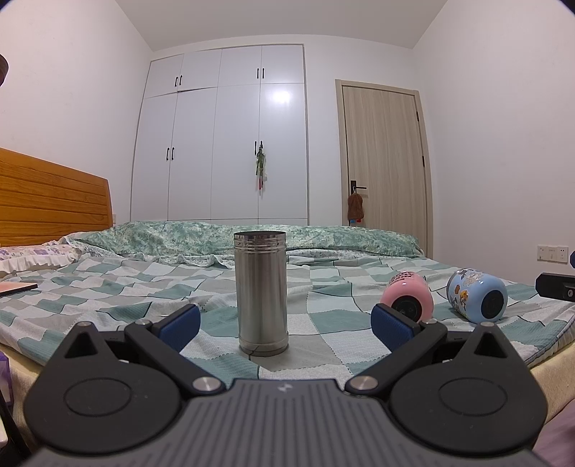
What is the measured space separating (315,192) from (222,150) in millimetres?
941

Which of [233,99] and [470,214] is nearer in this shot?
[470,214]

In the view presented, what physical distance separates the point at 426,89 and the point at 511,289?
104.24 inches

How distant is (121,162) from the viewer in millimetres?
2132

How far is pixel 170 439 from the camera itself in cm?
4.0

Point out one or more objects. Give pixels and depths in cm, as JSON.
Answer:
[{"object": "checked bedspread", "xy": [323, 316], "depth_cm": 44.3}, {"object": "steel cup", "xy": [261, 293], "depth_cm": 30.3}]

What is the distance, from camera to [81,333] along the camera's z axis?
0.236 ft

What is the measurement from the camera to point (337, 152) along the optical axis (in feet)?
7.721

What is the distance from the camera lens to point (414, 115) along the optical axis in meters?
2.348

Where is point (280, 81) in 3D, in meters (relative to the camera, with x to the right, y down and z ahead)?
(-0.077, -1.548, 2.330)

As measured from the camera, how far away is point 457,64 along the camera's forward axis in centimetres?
161.0

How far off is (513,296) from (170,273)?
3.263 ft

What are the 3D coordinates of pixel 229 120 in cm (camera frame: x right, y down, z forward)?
(-56.0, -111.8, 233.5)

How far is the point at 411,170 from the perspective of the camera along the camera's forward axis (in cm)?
236.1

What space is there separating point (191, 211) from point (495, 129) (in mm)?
2618

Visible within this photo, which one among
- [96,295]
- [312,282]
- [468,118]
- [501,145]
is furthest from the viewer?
[468,118]

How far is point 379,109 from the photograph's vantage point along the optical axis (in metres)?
2.345

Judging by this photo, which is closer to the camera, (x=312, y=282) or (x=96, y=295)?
(x=96, y=295)
